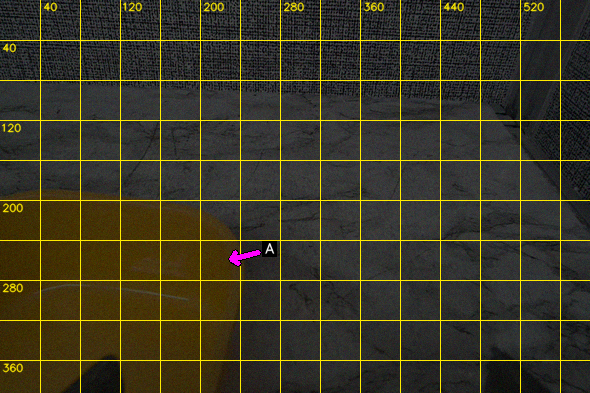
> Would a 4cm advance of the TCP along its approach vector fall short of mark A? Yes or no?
Yes.
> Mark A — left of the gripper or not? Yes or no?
Yes.
